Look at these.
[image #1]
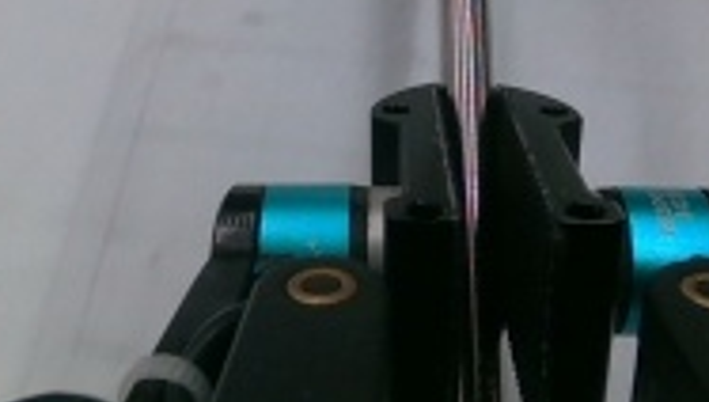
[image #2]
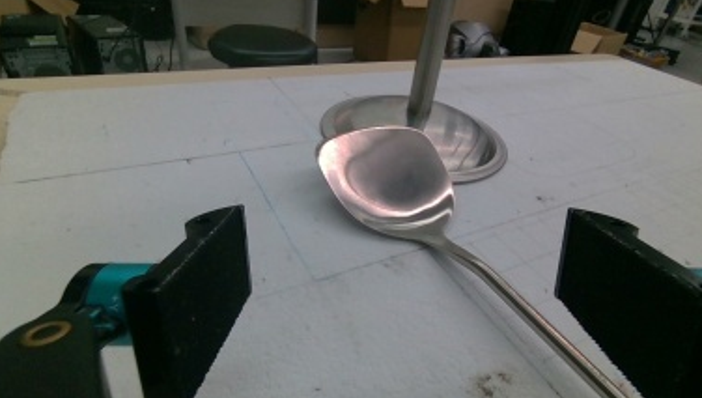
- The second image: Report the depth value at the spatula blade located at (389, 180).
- 24.7 cm
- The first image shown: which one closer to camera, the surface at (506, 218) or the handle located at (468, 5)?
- the surface at (506, 218)
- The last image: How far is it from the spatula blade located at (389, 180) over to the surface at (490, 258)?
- 7.4 cm
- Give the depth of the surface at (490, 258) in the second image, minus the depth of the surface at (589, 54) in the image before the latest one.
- 6.8 cm
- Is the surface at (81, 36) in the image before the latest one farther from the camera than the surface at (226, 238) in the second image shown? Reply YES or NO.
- YES
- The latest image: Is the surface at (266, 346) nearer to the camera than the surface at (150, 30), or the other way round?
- the surface at (266, 346)
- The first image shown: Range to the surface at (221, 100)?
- 15.5 cm
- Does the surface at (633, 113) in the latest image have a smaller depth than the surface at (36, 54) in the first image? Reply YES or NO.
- NO
